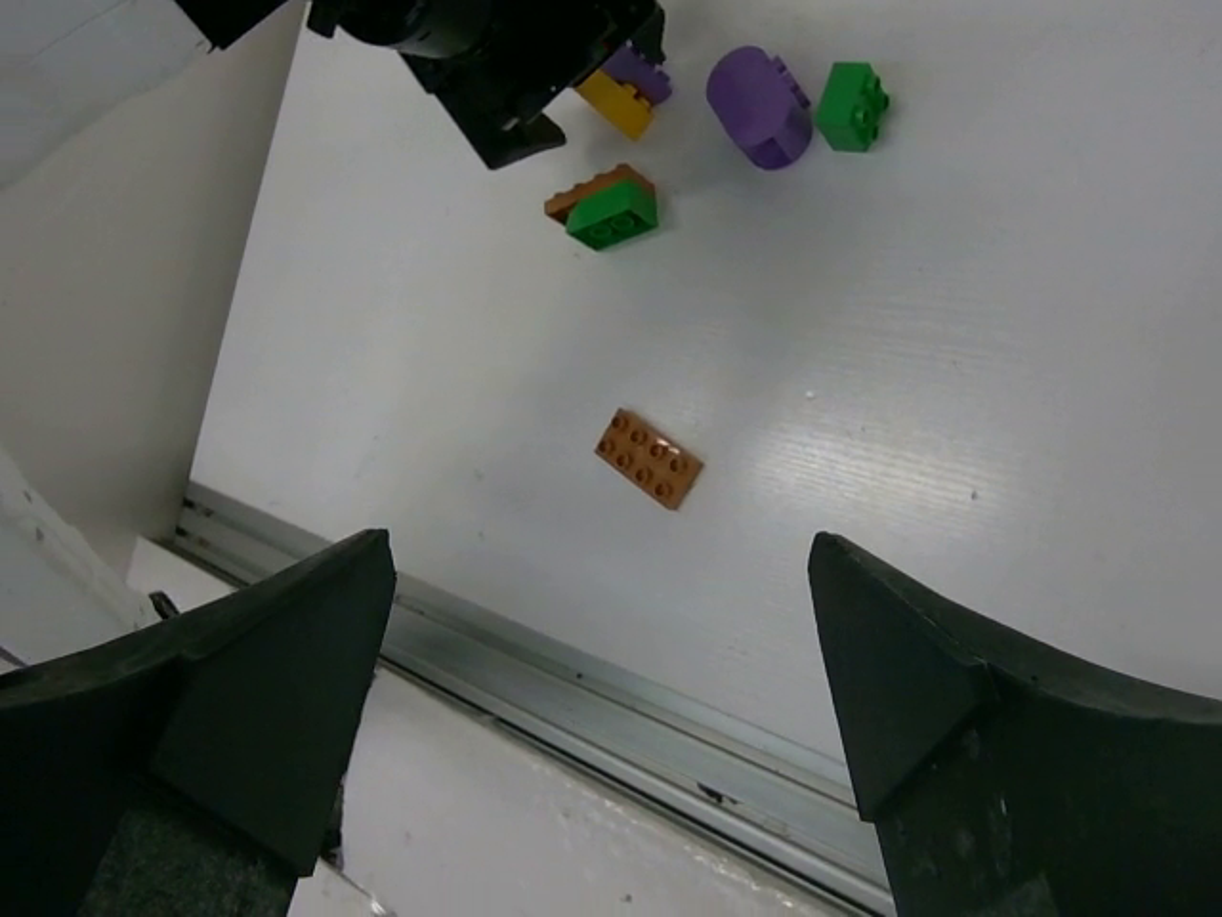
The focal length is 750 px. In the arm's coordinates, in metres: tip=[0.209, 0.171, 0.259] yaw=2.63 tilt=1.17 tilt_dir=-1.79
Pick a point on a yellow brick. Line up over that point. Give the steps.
Yellow brick: at (613, 100)
Where the gripper would land: (922, 585)
Offset right in the image ≈ -0.146 m
Offset up in the image ≈ 0.291 m
Image right, in the arm's axes = (cos(yaw), sin(yaw)) = (cos(2.63), sin(2.63)) = (-0.872, 0.490)
Image up, in the arm's axes = (-sin(yaw), cos(yaw)) = (-0.490, -0.872)
Move = offset right * image right + offset up * image up = -0.146 * (-0.872, 0.490) + 0.291 * (-0.490, -0.872) = (-0.015, -0.325) m
Goal = tip + move = (0.209, 0.171) + (-0.015, -0.325) = (0.194, -0.154) m
Length of the move = sqrt((-0.015)^2 + (-0.325)^2) = 0.325 m
Already lined up (within 0.02 m)? 0.325 >= 0.02, so no
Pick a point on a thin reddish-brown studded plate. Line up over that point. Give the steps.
Thin reddish-brown studded plate: at (634, 447)
Where the gripper would land: (922, 585)
Offset right in the image ≈ -0.151 m
Offset up in the image ≈ 0.081 m
Image right, in the arm's axes = (cos(yaw), sin(yaw)) = (cos(2.63), sin(2.63)) = (-0.872, 0.490)
Image up, in the arm's axes = (-sin(yaw), cos(yaw)) = (-0.490, -0.872)
Move = offset right * image right + offset up * image up = -0.151 * (-0.872, 0.490) + 0.081 * (-0.490, -0.872) = (0.092, -0.145) m
Goal = tip + move = (0.209, 0.171) + (0.092, -0.145) = (0.301, 0.026) m
Length of the move = sqrt(0.092^2 + (-0.145)^2) = 0.172 m
Already lined up (within 0.02 m)? 0.172 >= 0.02, so no
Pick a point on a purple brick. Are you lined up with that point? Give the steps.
Purple brick: at (760, 106)
Where the gripper would land: (922, 585)
Offset right in the image ≈ -0.052 m
Offset up in the image ≈ 0.248 m
Image right, in the arm's axes = (cos(yaw), sin(yaw)) = (cos(2.63), sin(2.63)) = (-0.872, 0.490)
Image up, in the arm's axes = (-sin(yaw), cos(yaw)) = (-0.490, -0.872)
Move = offset right * image right + offset up * image up = -0.052 * (-0.872, 0.490) + 0.248 * (-0.490, -0.872) = (-0.076, -0.242) m
Goal = tip + move = (0.209, 0.171) + (-0.076, -0.242) = (0.133, -0.071) m
Length of the move = sqrt((-0.076)^2 + (-0.242)^2) = 0.254 m
Lined up (within 0.02 m)? 0.254 >= 0.02, so no
